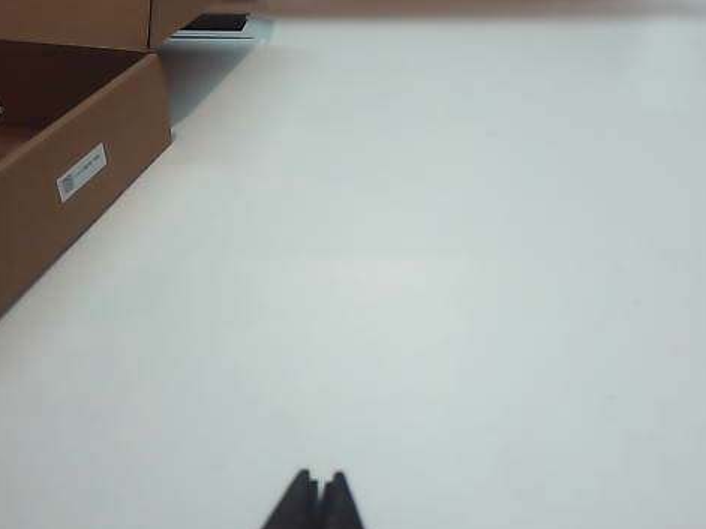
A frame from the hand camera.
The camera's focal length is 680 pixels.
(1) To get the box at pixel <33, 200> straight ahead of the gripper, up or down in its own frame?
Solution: Down
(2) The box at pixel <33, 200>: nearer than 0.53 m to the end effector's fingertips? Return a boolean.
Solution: True
